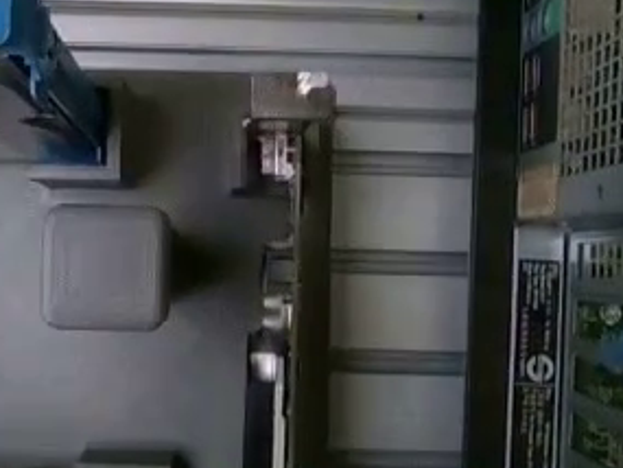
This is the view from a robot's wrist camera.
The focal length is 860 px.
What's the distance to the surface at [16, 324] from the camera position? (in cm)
about 32 centimetres
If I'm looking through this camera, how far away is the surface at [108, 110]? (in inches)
about 12 inches
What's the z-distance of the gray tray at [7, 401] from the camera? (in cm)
about 32 centimetres
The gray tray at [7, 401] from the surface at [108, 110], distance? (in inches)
about 5 inches
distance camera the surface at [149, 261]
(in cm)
about 19 centimetres
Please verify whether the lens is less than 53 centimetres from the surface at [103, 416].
yes
